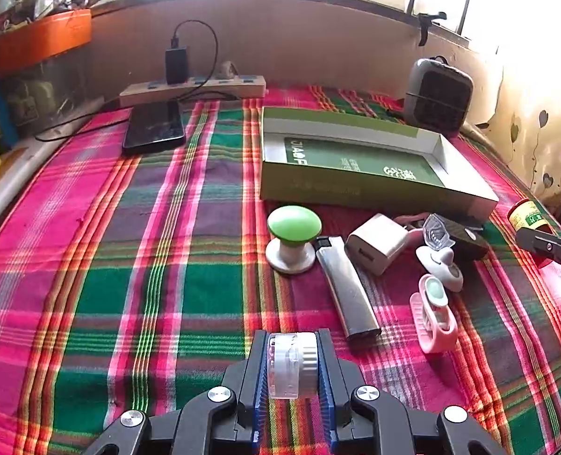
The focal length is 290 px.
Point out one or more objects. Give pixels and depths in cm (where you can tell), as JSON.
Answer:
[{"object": "silver lighter", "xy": [348, 295], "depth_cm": 16.5}, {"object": "pink clip", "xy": [432, 316], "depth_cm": 14.5}, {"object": "plaid cloth", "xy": [112, 283], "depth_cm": 16.5}, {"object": "white charger cube", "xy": [376, 244], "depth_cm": 18.4}, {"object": "green-topped knob", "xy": [293, 239], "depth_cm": 16.6}, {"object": "small clear round container", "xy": [292, 365]}]

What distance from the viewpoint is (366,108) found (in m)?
0.492

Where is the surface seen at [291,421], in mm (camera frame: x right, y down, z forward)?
(5, 93, 116)

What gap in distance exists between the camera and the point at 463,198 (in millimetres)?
233

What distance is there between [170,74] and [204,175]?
0.298 m

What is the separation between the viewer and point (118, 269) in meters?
0.174

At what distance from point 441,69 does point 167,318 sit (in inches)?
20.00

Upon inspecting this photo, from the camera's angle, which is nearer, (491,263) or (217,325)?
(217,325)

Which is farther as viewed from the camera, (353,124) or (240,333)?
(353,124)

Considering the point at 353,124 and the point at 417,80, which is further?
the point at 417,80

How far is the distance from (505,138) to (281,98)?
565mm

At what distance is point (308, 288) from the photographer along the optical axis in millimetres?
178

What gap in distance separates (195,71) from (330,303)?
1.783 feet

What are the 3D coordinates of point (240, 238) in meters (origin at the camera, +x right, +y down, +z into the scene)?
(-0.029, 0.008, 0.205)

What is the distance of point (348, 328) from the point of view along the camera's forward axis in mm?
148

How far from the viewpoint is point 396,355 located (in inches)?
5.75

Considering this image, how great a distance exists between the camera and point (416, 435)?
53 mm

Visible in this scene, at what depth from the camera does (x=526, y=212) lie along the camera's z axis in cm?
17.7
